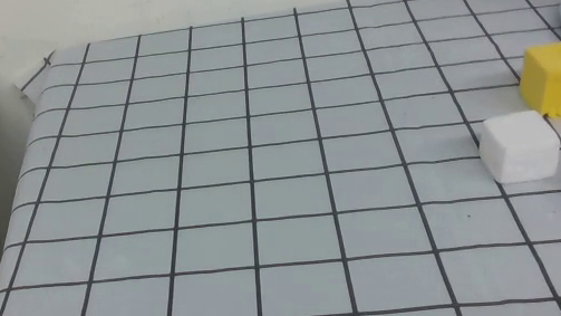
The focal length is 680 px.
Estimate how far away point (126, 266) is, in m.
0.39
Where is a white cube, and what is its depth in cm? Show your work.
Position in the image: (520, 145)
Endpoints: (514, 113), (524, 181)
Size in pixels = √((524 - 514)² + (181 - 113)²) = 69 px
Actual size ≈ 4.2 cm
Distance = focal length · actual size / size in pixels = 680 · 4.2 / 69 = 41.4 cm
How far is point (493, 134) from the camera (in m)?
0.40
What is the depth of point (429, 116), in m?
0.47
